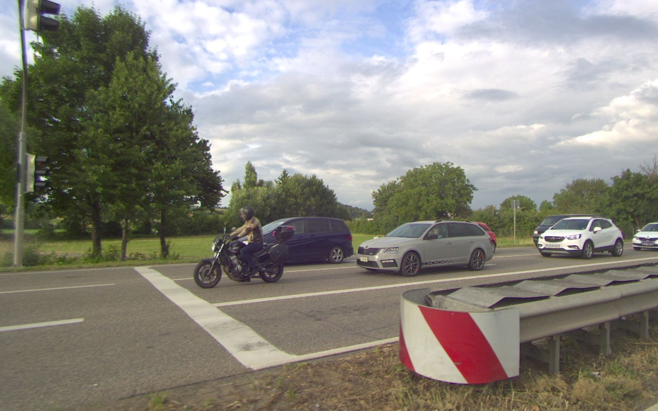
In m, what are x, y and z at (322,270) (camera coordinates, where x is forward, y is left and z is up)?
(10.40, 0.17, -1.69)

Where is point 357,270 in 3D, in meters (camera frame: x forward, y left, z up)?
(10.09, -0.75, -1.65)

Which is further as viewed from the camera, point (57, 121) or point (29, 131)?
point (57, 121)

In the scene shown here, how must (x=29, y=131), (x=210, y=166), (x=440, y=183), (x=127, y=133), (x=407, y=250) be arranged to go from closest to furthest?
(x=407, y=250)
(x=29, y=131)
(x=127, y=133)
(x=210, y=166)
(x=440, y=183)

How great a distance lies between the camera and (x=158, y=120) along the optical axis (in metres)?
19.8

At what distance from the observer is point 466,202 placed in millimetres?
72130

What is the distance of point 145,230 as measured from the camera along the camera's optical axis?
69125 millimetres

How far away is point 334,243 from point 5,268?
9.77 metres

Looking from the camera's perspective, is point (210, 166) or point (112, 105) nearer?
point (112, 105)

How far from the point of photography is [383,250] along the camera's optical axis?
983 cm

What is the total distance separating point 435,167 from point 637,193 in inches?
1380

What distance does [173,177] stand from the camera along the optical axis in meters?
16.9

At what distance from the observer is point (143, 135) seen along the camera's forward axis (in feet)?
64.8

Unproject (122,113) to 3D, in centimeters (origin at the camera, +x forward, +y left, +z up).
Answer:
(1695, 911, 391)

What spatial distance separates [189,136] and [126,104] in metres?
4.10

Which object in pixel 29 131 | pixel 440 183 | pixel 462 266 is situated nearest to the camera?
pixel 462 266

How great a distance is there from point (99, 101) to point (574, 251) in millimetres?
22125

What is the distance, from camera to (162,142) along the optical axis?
18404 mm

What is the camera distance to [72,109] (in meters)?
17.6

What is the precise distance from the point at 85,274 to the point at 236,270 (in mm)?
4308

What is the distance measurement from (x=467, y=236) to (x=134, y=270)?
938cm

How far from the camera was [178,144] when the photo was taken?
690 inches
